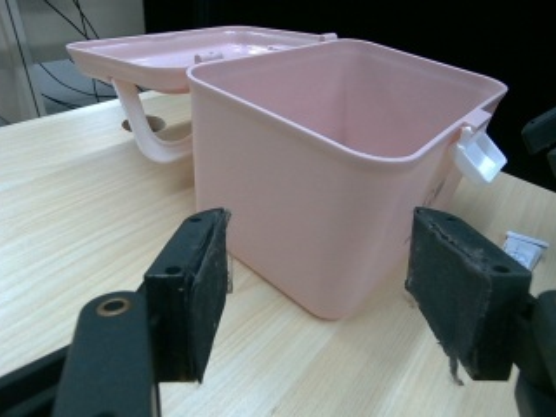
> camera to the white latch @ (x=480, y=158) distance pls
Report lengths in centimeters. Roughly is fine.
23 cm.
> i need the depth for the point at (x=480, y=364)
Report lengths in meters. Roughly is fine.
0.07 m.
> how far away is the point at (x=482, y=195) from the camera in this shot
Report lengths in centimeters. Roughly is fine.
41 cm.
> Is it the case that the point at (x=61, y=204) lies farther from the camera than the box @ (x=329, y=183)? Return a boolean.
True
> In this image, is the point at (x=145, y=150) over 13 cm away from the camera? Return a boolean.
True
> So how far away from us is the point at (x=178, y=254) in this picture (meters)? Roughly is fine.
0.08 m.
